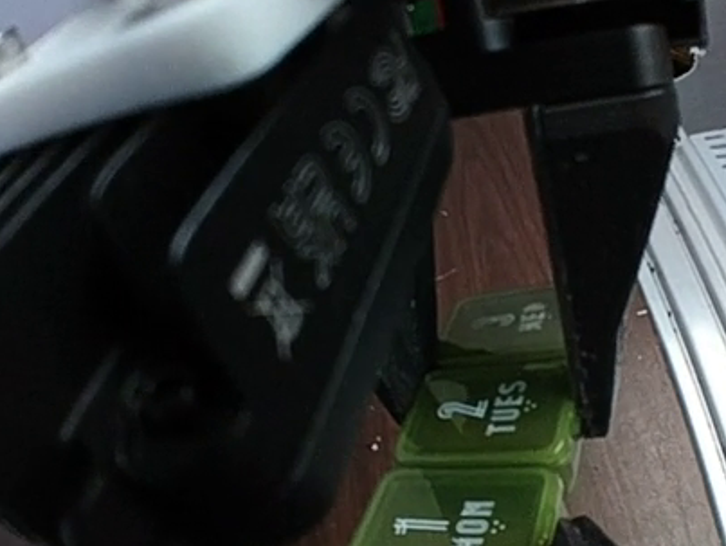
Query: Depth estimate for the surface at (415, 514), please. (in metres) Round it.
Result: It's about 0.11m away.
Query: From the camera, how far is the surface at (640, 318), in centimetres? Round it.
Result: Somewhere near 36cm.
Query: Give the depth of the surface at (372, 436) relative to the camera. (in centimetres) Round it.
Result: Around 36cm.
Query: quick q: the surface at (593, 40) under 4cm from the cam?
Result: Nope.
